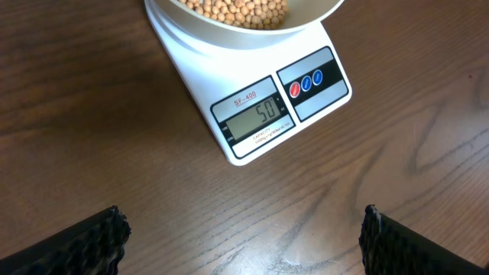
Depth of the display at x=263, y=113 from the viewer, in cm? Around 23.1 cm.
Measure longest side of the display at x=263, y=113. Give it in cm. 5.1 cm end to end.
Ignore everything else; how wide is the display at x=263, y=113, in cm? Approximately 1.9 cm.
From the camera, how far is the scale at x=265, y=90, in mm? Somewhere near 232 mm.
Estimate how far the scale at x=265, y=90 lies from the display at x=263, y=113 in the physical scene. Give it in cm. That's roughly 2.2 cm.
